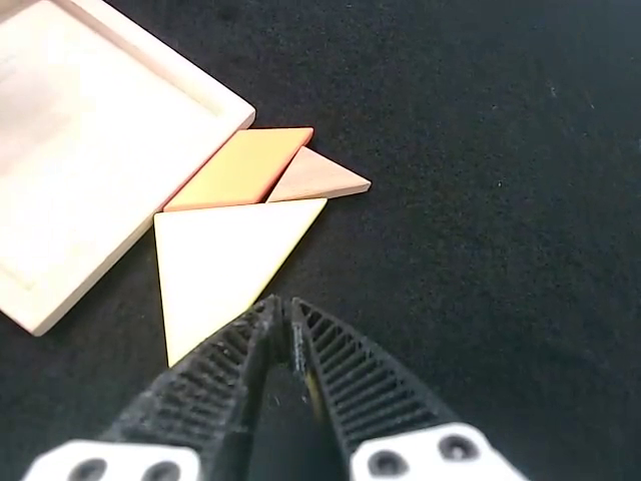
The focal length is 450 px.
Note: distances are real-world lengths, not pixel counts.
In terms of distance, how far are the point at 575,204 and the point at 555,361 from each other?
8.4 cm

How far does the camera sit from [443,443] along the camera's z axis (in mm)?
77

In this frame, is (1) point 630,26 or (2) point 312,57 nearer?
(2) point 312,57

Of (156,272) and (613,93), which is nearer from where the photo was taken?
(156,272)

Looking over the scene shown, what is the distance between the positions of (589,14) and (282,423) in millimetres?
318

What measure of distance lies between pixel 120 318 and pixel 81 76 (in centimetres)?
10.1

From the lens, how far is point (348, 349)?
0.343 ft

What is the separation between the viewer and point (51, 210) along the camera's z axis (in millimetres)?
164

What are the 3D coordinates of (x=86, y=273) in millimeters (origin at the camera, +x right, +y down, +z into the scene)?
(-79, 14, 158)

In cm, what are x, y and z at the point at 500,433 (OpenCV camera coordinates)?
(7.2, 7.8, 17.8)

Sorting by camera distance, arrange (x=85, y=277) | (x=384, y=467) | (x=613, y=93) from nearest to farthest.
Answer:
(x=384, y=467) < (x=85, y=277) < (x=613, y=93)

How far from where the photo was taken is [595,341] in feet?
0.68

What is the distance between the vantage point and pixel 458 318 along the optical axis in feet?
0.63

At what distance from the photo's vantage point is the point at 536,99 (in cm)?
25.4

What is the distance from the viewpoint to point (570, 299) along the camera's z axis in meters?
0.21

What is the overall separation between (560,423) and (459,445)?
5.49 inches

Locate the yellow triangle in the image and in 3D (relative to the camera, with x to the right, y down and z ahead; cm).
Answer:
(219, 257), at (-3.6, 0.9, 17.1)

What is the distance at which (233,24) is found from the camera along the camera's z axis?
0.714ft
